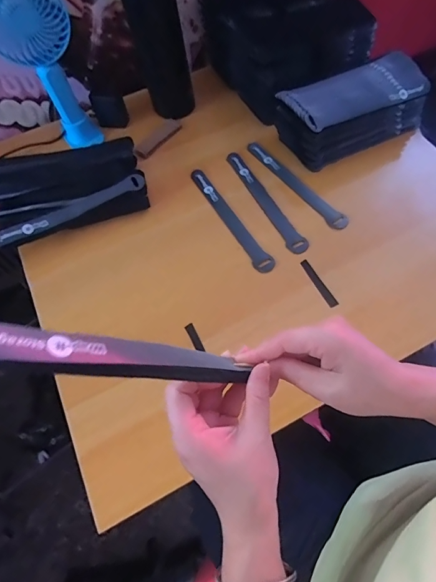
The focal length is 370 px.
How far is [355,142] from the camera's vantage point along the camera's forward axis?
0.541m

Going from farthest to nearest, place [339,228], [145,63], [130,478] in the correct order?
[145,63] → [339,228] → [130,478]

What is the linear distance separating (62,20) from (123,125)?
159mm

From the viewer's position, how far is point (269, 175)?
54.1cm

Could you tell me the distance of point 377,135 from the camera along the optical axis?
0.551m

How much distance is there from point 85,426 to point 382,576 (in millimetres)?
297

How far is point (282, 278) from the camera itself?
459mm

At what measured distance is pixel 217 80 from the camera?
69.4 centimetres

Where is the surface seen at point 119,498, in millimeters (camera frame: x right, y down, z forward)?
(-93, 199, 364)

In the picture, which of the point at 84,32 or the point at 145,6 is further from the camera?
the point at 84,32

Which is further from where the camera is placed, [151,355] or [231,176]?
[231,176]

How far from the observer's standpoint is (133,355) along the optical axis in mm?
225

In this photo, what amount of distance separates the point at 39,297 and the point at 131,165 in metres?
0.228

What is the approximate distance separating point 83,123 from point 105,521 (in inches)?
22.55

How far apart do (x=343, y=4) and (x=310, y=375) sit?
2.032ft

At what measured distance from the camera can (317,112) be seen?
482 millimetres

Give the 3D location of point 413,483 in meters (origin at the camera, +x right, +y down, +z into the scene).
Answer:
(0.190, 0.187, 0.350)

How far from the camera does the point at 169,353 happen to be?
0.247 meters

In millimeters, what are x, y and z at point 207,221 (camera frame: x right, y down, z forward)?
(-13, -96, 514)

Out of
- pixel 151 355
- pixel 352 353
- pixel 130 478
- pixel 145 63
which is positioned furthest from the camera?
pixel 145 63

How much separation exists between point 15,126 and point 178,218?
38.6 centimetres

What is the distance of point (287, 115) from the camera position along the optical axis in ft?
1.679
